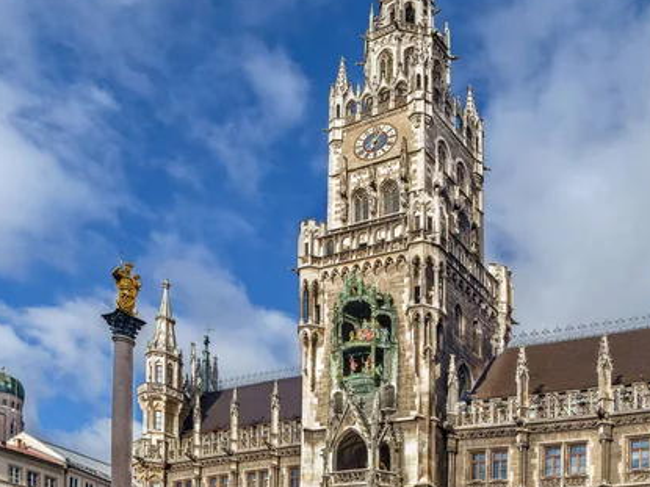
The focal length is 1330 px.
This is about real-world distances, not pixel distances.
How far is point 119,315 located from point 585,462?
3094cm

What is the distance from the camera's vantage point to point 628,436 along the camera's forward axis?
7659 centimetres

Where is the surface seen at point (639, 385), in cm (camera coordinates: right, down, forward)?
(1810, 819, 7695)

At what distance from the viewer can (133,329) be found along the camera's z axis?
204ft

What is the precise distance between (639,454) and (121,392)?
31.8 meters

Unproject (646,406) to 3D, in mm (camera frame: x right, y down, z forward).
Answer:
(18265, 9266, 76151)

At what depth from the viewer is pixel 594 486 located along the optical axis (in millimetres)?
76527

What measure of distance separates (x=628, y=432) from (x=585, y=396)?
144 inches

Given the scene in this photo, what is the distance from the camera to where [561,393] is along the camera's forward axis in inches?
3154

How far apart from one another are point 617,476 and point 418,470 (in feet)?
38.0

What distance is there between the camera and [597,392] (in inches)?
3095

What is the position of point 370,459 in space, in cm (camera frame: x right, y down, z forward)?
(269, 1281, 7919)

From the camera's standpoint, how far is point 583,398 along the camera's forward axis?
259 feet

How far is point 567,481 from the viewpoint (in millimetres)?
77637

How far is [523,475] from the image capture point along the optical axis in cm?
7886

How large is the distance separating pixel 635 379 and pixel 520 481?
901 centimetres

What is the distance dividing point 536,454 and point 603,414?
504 centimetres

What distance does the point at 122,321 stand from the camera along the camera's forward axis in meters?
61.6
